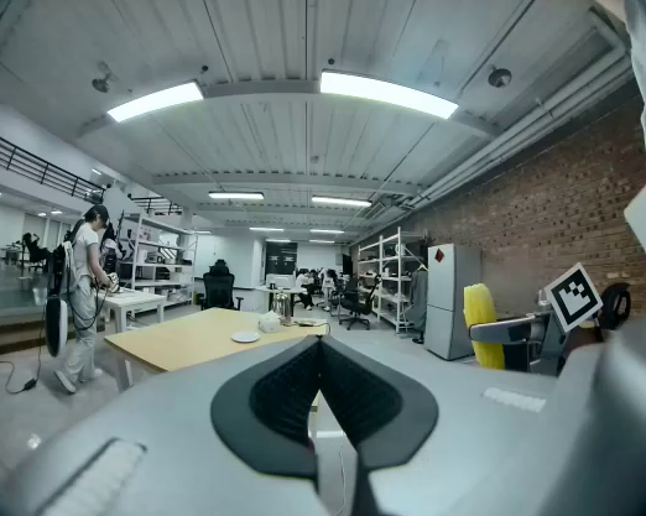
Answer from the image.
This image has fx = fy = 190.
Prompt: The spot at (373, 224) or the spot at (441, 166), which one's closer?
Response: the spot at (441, 166)

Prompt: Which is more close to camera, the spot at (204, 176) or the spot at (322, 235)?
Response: the spot at (204, 176)

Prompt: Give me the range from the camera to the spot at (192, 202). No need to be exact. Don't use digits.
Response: four hundred seventeen centimetres

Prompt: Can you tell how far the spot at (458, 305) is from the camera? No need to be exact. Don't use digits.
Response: two hundred one centimetres

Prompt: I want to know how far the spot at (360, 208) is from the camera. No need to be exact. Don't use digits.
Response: four hundred sixty-four centimetres

